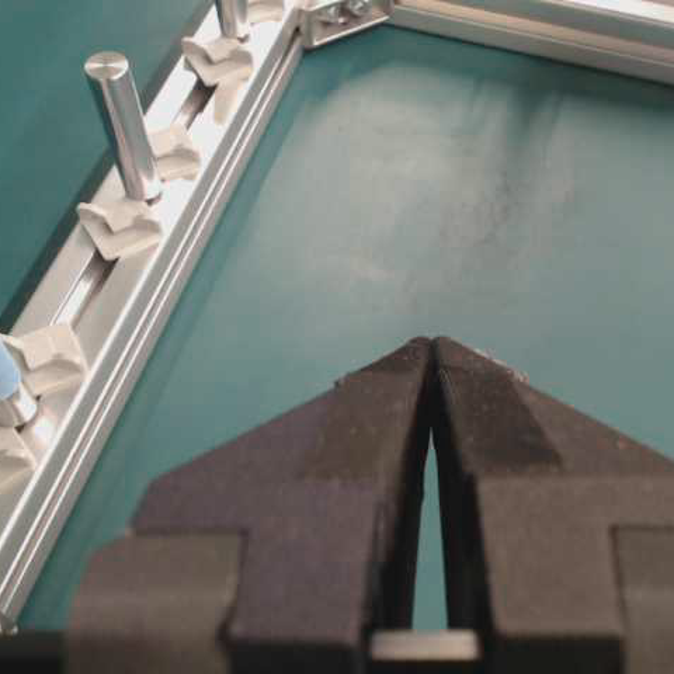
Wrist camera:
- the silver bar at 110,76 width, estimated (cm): 1.1
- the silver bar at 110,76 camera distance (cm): 24.0
